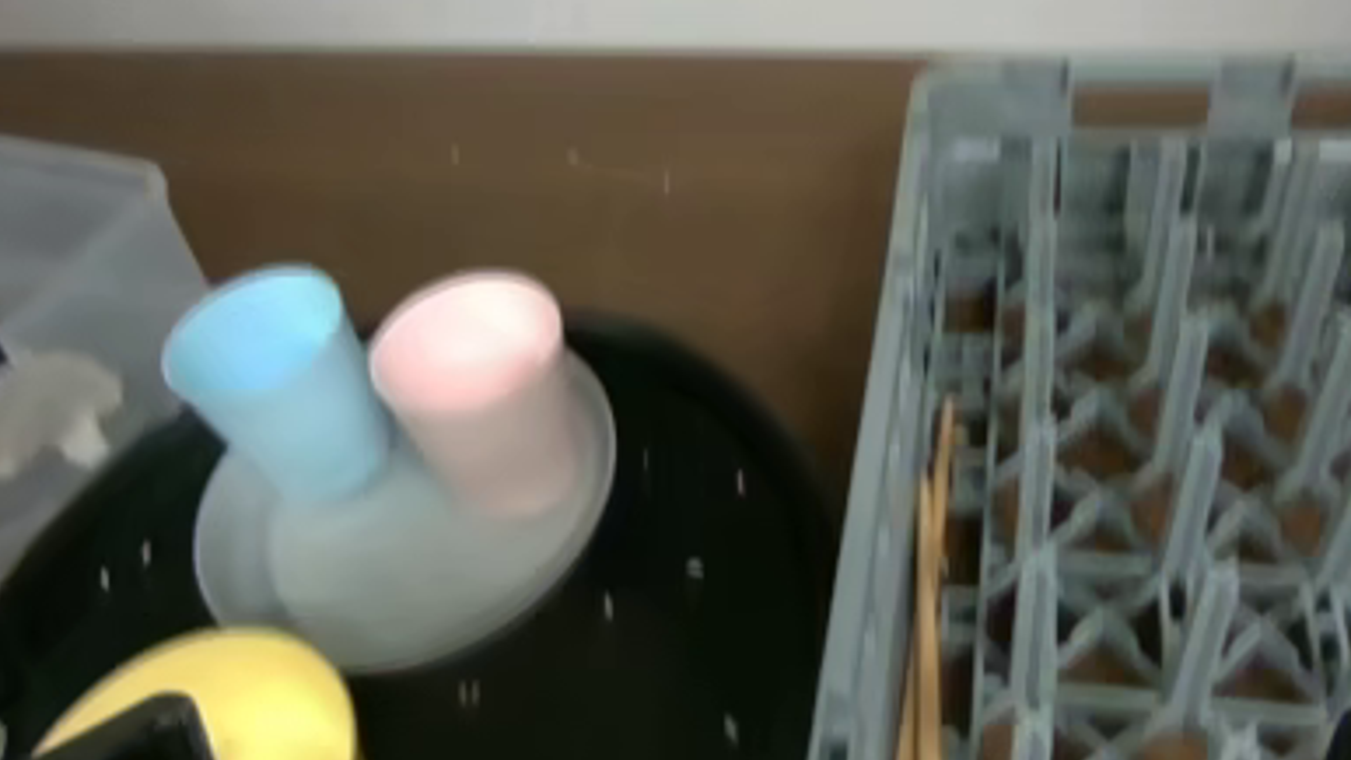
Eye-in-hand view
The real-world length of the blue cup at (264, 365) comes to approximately 101 millimetres.
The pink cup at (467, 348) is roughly 67 millimetres across.
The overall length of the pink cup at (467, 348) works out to 102 millimetres.
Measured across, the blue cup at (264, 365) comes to 64 millimetres.
